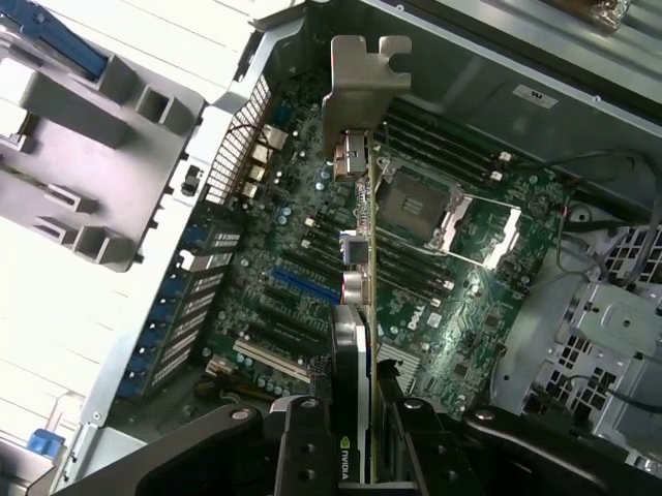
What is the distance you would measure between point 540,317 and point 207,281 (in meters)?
0.33

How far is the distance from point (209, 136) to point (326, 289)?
0.654 ft

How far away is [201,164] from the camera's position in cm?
26.0

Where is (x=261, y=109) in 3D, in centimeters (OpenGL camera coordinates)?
(-6.0, 12.6, -35.3)

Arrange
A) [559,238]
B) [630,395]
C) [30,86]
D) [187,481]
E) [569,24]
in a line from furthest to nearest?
[569,24]
[559,238]
[630,395]
[30,86]
[187,481]

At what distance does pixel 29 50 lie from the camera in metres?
0.38

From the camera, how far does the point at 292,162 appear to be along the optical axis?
16.00 inches

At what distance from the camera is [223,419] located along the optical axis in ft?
0.32

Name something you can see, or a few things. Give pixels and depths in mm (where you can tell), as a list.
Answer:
- motherboard [434, 309]: 409 mm
- gpu [363, 268]

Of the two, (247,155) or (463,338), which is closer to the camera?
(247,155)

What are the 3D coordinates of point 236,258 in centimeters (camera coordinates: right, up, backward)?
(-9.4, -0.6, -41.1)

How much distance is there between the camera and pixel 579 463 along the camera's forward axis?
0.08m

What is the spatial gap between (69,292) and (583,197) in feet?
1.82

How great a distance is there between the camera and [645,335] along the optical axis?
331 mm

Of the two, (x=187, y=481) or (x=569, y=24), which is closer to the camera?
(x=187, y=481)

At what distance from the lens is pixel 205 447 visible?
0.09m

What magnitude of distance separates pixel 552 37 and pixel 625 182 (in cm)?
18.0

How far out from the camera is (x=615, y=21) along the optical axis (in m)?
0.42
